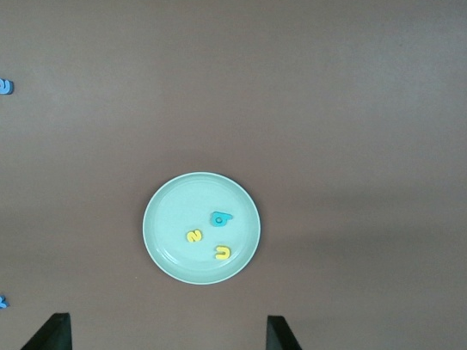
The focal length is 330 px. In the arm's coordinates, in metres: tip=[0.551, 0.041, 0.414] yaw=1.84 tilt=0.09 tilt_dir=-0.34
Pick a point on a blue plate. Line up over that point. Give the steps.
Blue plate: pixel (205, 202)
Going straight down, the gripper lands at: (197, 190)
Error right in the picture ≈ 0.014 m
Error up in the picture ≈ -0.021 m
Picture right, in the arm's axes = (cos(yaw), sin(yaw)) = (cos(1.84), sin(1.84)) = (-0.266, 0.964)
Picture up, in the arm's axes = (-sin(yaw), cos(yaw)) = (-0.964, -0.266)
Move = error right · picture right + error up · picture up = 0.014 · (-0.266, 0.964) + (-0.021) · (-0.964, -0.266) = (0.017, 0.019) m
New position = tip + move = (0.551, 0.041) + (0.017, 0.019) = (0.568, 0.060) m
Distance to move = √(0.017² + 0.019²) = 0.025 m
Lined up before moving (within 0.02 m)? 0.025 ≥ 0.02, so no
